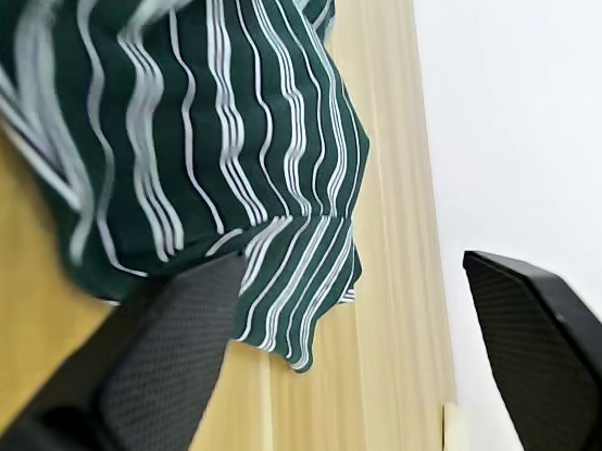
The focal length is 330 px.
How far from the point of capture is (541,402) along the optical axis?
59 mm

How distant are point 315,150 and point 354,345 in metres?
0.173

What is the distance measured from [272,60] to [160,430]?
19.1 cm

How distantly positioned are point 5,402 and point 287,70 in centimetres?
20.3

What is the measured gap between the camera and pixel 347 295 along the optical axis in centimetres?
27.8

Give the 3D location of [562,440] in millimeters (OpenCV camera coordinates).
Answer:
(46, 38, 54)

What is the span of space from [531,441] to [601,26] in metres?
0.776

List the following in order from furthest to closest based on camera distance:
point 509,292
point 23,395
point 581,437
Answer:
point 23,395 → point 509,292 → point 581,437

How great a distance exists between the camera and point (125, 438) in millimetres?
50

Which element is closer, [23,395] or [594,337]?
[594,337]

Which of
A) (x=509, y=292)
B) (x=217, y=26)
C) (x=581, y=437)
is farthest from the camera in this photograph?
(x=217, y=26)

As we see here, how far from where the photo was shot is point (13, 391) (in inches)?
4.26

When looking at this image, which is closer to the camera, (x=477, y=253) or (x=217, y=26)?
(x=477, y=253)

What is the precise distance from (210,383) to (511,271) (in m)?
0.073

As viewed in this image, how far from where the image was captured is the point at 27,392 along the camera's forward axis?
0.110 m

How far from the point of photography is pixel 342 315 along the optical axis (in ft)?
0.899

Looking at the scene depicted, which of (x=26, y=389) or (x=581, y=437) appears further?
(x=26, y=389)

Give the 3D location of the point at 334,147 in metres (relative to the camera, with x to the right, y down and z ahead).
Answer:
(0.026, -0.060, 0.256)

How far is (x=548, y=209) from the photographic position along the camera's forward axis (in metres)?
0.576

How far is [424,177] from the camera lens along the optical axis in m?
0.596

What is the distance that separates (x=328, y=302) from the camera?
9.79 inches

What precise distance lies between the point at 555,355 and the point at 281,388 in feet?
0.569

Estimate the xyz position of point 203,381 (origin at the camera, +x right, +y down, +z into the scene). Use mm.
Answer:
(-22, 35, 75)
